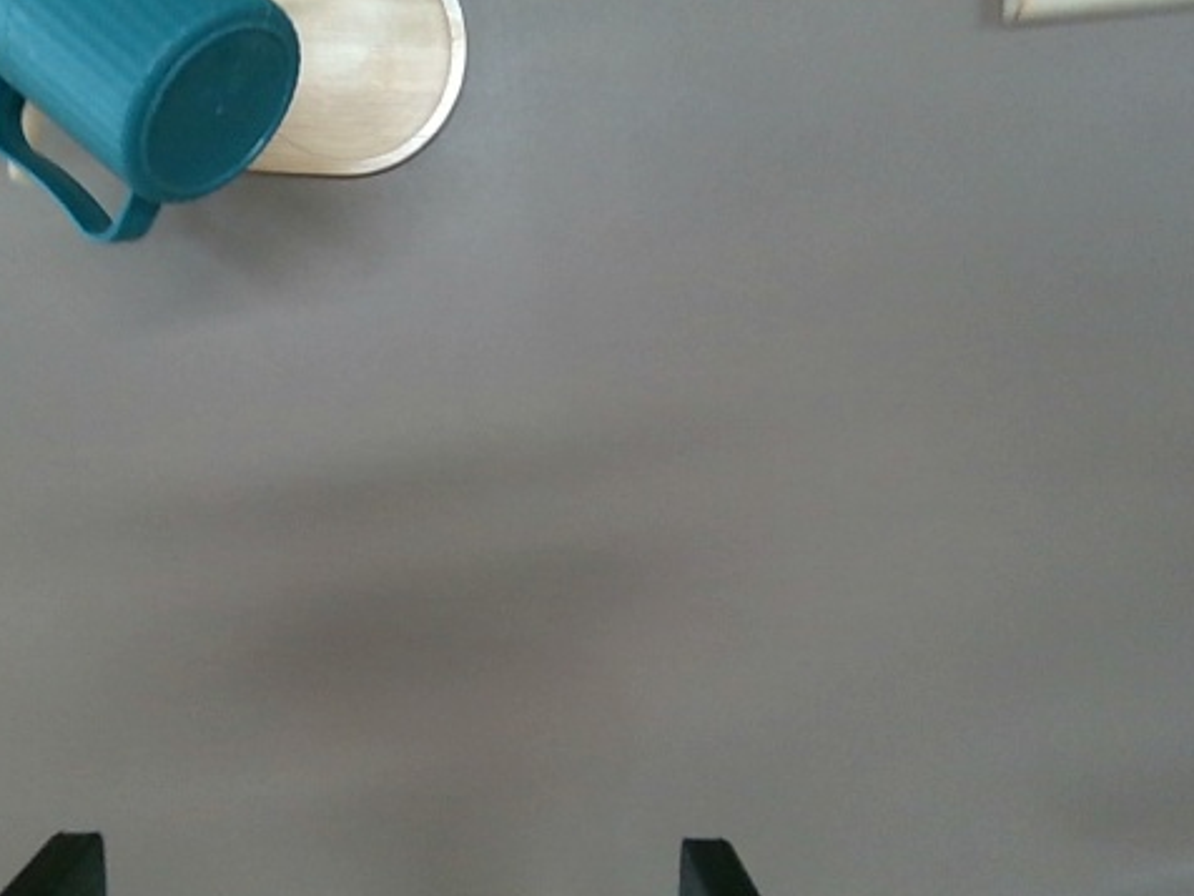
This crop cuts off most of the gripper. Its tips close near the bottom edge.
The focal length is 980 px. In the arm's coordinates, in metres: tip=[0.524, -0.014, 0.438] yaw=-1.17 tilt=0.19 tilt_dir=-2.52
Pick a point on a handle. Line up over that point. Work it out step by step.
Handle: pixel (3, 109)
Spot straight below the gripper: (409, 390)
Offset right in the image: about -0.142 m
Offset up in the image: about 0.144 m
Image right, in the arm's axes = (cos(yaw), sin(yaw)) = (cos(-1.17), sin(-1.17)) = (0.390, -0.921)
Image up, in the arm's axes = (-sin(yaw), cos(yaw)) = (0.921, 0.390)
Move = offset right * image right + offset up * image up = -0.142 * (0.390, -0.921) + 0.144 * (0.921, 0.390) = (0.077, 0.187) m
Target = tip + move = (0.524, -0.014) + (0.077, 0.187) = (0.601, 0.173) m
Length of the move = sqrt(0.077^2 + 0.187^2) = 0.202 m
Already lined up (within 0.02 m)? 0.202 >= 0.02, so no
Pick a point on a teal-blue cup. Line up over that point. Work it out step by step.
Teal-blue cup: pixel (104, 11)
Spot straight below the gripper: (409, 390)
Offset right in the image: about -0.085 m
Offset up in the image: about 0.164 m
Image right, in the arm's axes = (cos(yaw), sin(yaw)) = (cos(-1.17), sin(-1.17)) = (0.390, -0.921)
Image up, in the arm's axes = (-sin(yaw), cos(yaw)) = (0.921, 0.390)
Move = offset right * image right + offset up * image up = -0.085 * (0.390, -0.921) + 0.164 * (0.921, 0.390) = (0.118, 0.142) m
Target = tip + move = (0.524, -0.014) + (0.118, 0.142) = (0.642, 0.128) m
Length of the move = sqrt(0.118^2 + 0.142^2) = 0.185 m
Already lined up (within 0.02 m)? 0.185 >= 0.02, so no
